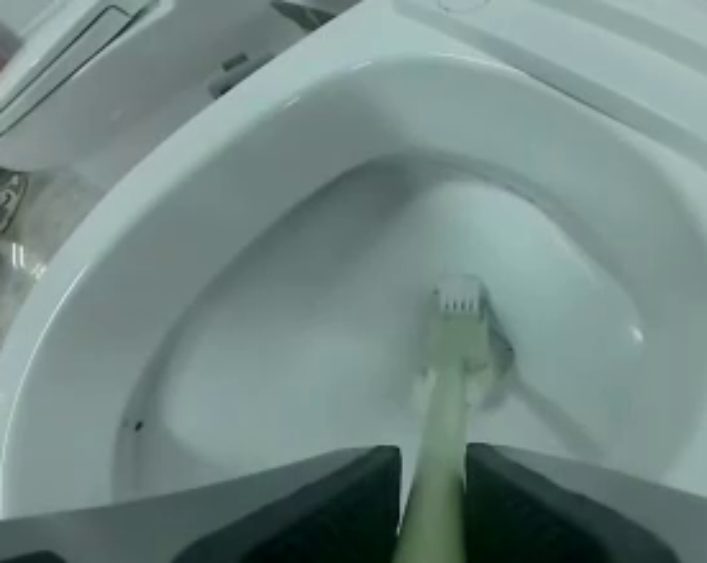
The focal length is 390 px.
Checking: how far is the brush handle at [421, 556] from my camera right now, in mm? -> roughly 92 millimeters
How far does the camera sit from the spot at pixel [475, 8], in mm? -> roughly 193 millimeters
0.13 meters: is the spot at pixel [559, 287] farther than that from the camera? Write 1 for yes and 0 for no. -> 1
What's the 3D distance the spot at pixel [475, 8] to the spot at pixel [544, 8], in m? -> roughly 0.042 meters
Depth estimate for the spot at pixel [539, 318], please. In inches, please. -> roughly 11.3 inches
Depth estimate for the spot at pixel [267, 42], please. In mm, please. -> roughly 701 millimeters
